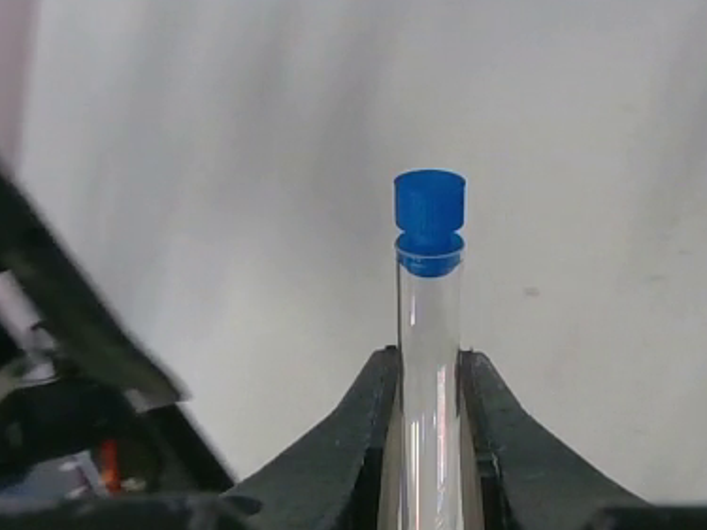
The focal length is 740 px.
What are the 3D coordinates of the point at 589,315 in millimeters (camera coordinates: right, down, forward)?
(96, 21, 292)

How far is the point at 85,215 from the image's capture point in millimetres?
662

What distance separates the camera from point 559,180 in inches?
11.75

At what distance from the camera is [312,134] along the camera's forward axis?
0.42 m

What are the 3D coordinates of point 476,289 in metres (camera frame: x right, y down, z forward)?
(0.057, 0.011, 0.337)

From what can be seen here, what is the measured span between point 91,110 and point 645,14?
0.49m

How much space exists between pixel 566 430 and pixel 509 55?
16.2 centimetres

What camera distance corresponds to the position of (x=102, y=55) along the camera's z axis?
0.61 meters

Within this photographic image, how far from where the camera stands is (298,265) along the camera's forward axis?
1.436 ft

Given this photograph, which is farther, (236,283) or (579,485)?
(236,283)

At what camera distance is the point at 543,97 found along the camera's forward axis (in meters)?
0.30

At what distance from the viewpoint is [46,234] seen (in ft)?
0.98

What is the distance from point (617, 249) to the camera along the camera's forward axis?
28.1 centimetres

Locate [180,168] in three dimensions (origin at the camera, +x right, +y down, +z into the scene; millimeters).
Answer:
(-119, -67, 532)

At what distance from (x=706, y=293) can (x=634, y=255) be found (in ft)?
0.10

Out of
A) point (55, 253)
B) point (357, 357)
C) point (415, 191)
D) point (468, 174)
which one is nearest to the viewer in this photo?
point (415, 191)

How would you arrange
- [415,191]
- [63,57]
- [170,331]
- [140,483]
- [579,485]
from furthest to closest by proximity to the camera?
[63,57] > [140,483] > [170,331] > [415,191] > [579,485]

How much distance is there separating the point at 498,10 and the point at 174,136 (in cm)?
28.7

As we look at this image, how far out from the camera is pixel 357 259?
39.8 centimetres

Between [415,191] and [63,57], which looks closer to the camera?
[415,191]

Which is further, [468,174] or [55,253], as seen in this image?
[468,174]

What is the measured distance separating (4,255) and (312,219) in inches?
6.77

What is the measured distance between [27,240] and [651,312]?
0.784ft
